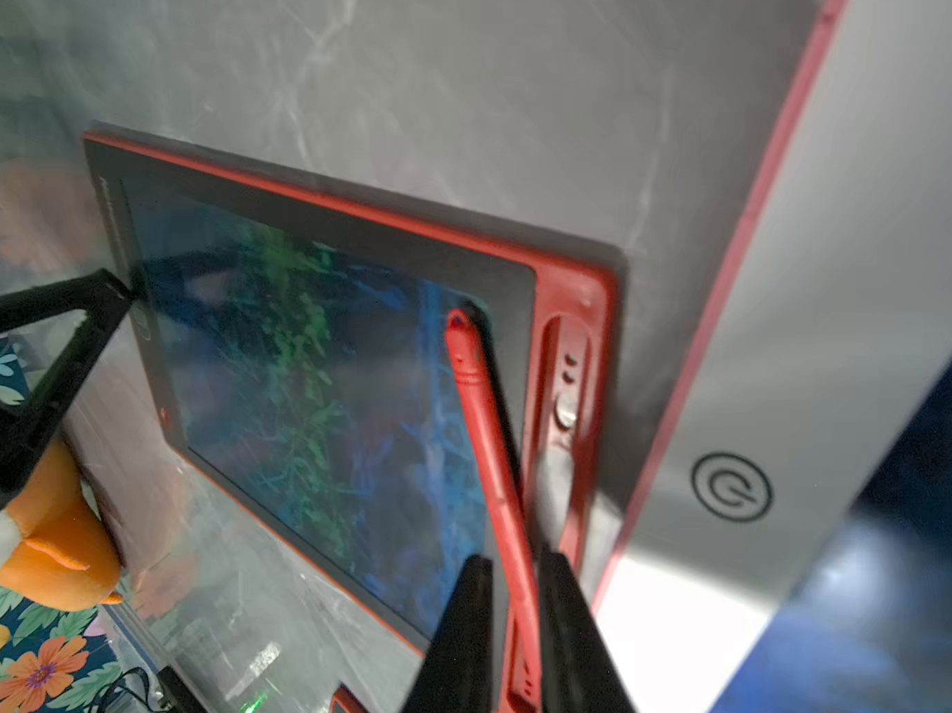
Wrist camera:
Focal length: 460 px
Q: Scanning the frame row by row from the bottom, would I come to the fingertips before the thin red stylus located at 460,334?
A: Yes.
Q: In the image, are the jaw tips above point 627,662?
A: Yes.
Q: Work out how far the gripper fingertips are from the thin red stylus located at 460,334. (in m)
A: 0.049 metres.
